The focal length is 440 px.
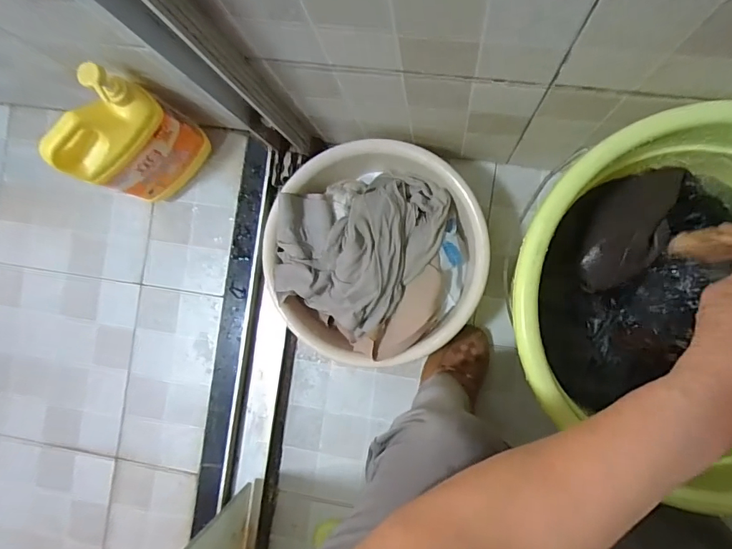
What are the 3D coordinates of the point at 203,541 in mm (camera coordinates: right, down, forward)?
(-207, 343, 581)

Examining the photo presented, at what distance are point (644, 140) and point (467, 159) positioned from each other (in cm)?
33.4

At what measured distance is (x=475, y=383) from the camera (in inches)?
26.96

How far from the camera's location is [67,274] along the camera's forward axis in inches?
32.74

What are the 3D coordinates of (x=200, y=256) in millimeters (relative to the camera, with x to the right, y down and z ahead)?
(-280, -31, 773)

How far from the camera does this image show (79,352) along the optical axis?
842 mm

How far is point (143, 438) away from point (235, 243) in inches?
14.94

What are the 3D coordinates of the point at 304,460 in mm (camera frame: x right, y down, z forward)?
(-104, 318, 767)

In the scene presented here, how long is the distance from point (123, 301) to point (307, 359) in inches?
15.71

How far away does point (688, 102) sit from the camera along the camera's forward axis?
16.18 inches

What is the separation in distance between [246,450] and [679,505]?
1.975 feet

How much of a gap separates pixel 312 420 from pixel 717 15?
2.358 ft

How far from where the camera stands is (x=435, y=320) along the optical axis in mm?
631

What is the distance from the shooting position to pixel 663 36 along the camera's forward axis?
32.6 cm

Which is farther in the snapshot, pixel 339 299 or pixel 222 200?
pixel 222 200

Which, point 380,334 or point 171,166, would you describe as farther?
point 171,166

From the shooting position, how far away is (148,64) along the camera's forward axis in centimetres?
59.9

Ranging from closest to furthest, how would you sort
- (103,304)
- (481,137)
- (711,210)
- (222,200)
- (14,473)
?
1. (711,210)
2. (481,137)
3. (222,200)
4. (103,304)
5. (14,473)

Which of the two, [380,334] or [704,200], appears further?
[380,334]

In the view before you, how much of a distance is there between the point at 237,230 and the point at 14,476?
757 mm

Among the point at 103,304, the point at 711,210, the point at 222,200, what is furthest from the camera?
the point at 103,304

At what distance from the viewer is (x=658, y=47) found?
1.119 feet

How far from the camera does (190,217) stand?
78.0 cm
